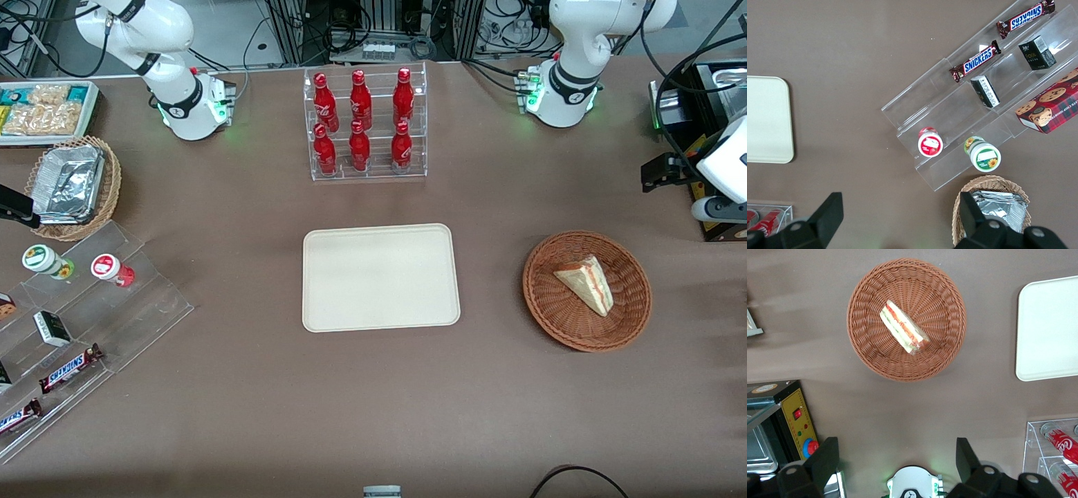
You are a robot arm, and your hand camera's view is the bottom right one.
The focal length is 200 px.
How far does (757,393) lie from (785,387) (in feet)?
0.229

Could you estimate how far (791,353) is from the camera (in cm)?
58.1

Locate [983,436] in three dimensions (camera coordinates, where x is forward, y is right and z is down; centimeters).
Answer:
(66.6, 23.2, 20.0)

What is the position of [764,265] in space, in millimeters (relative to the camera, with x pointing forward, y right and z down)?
(502, -376, -277)

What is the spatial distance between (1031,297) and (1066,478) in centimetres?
51.1

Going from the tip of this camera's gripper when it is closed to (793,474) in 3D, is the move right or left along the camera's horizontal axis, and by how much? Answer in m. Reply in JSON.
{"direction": "left", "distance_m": 0.049}

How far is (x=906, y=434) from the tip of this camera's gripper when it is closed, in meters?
0.528

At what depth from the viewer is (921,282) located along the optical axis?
49.4 centimetres

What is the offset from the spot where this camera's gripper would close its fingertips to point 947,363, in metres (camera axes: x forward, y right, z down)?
(0.358, 0.100, -0.087)

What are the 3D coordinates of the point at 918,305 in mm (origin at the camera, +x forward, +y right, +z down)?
(509, 11, -179)

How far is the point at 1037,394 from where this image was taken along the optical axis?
0.607 m

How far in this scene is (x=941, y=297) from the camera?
50.4cm

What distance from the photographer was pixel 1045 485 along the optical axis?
9.2 cm

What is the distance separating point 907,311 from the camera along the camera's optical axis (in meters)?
0.513

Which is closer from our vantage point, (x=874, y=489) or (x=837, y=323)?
(x=837, y=323)

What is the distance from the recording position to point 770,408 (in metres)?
0.488

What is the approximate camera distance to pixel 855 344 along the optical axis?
51.0cm

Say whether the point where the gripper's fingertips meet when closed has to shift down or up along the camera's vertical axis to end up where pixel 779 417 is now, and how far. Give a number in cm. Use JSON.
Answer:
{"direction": "down", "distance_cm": 5.6}

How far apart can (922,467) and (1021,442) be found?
34.8 centimetres

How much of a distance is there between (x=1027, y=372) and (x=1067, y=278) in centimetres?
24.9

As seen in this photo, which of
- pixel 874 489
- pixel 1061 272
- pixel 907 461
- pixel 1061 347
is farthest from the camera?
pixel 874 489

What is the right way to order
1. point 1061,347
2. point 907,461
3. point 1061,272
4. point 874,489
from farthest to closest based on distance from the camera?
point 874,489 > point 907,461 > point 1061,347 > point 1061,272

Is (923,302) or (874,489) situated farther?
(874,489)

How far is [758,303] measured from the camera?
533 millimetres

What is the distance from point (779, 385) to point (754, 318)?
19.2 cm

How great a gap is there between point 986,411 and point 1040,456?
27.2 centimetres

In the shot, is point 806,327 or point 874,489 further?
point 874,489
